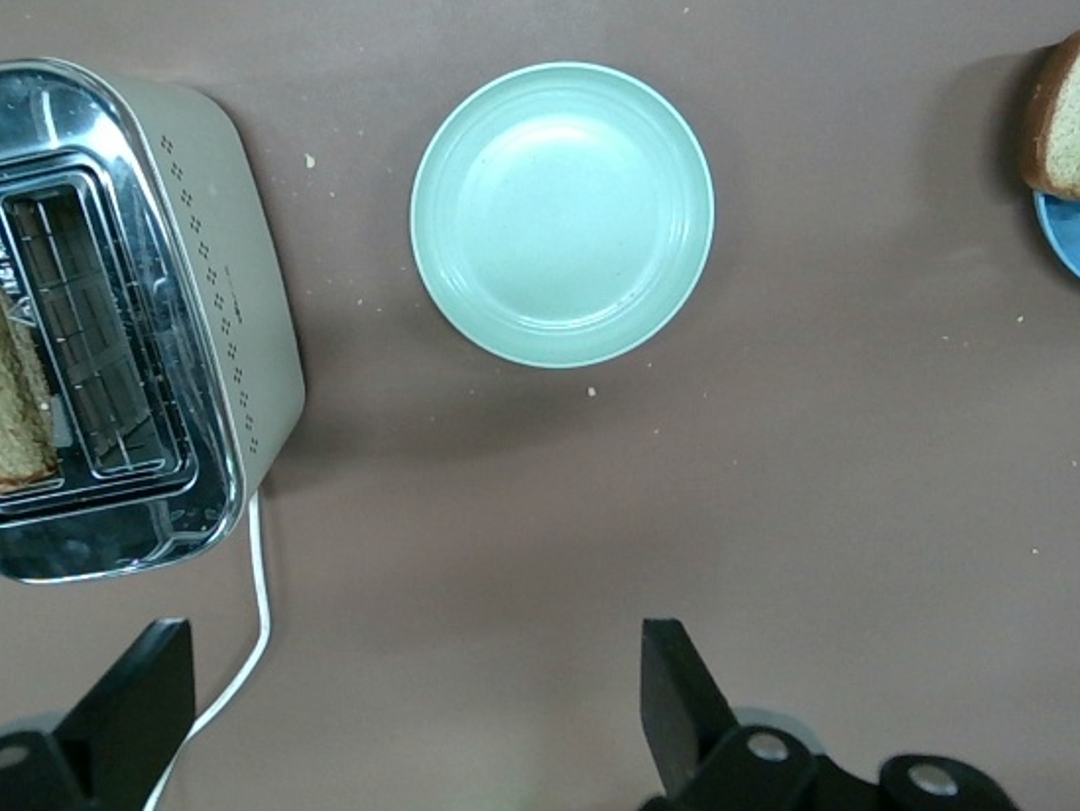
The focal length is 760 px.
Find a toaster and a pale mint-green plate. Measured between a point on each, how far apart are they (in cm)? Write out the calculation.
Toaster: pixel (101, 191), depth ≈ 33.7 cm
Pale mint-green plate: pixel (565, 209), depth ≈ 51.7 cm
Offset in the image plane ≈ 23.0 cm
Depth offset = 51.7 - 33.7 = 18.0 cm
Distance = sqrt(offset in the image plane^2 + depth offset^2) = sqrt(23.0^2 + 18.0^2) = 29.2 cm
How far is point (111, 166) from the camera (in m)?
0.335
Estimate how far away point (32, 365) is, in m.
0.359
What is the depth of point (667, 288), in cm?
51.9
